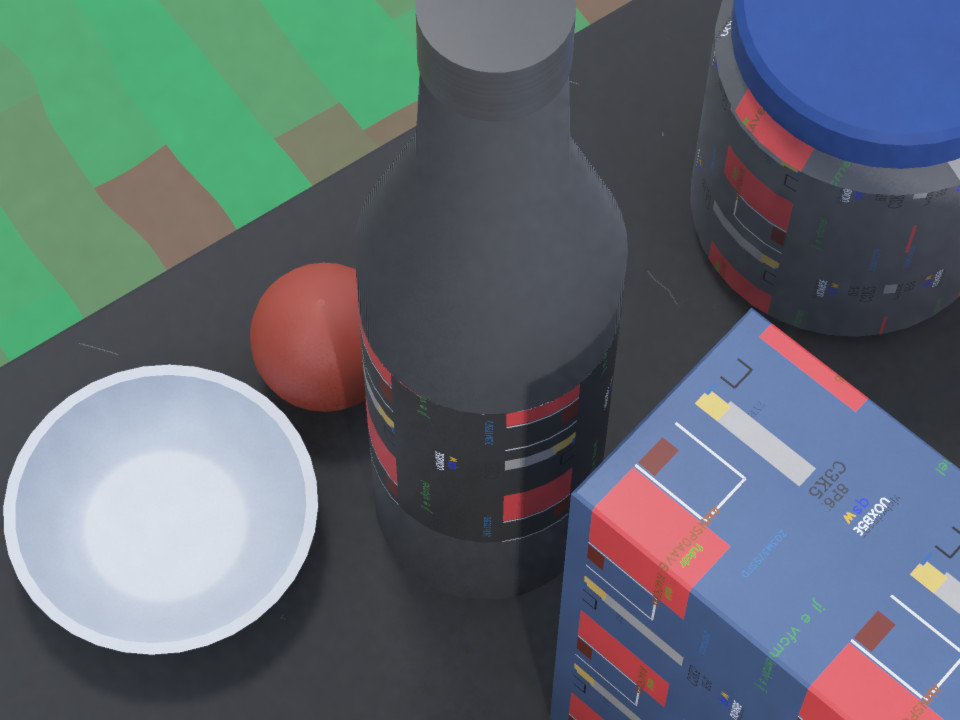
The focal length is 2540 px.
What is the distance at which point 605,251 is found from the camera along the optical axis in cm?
54.2

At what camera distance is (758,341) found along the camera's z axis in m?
0.536

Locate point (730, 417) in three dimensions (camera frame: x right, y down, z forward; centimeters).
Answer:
(5.2, 1.2, 52.8)

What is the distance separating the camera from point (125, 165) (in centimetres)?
173.9

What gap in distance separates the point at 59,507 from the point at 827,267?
212mm

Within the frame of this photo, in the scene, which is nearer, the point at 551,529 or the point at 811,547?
the point at 811,547

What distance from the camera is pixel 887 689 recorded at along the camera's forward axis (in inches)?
19.77

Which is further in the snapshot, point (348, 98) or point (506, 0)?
point (348, 98)

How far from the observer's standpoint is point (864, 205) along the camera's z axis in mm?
631

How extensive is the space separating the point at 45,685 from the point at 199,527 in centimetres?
5.7

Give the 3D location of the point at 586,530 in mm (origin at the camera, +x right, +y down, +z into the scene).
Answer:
(22, 36, 530)

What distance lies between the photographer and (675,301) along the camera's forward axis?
70.6 centimetres

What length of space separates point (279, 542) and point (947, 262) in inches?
7.49

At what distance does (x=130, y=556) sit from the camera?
66.7 cm

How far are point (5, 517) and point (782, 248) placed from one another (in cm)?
21.4

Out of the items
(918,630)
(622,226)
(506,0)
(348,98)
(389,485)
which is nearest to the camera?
(506,0)

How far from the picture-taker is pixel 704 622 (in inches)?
20.41

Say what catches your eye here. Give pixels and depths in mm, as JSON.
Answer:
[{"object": "bottle", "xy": [488, 304], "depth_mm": 530}]
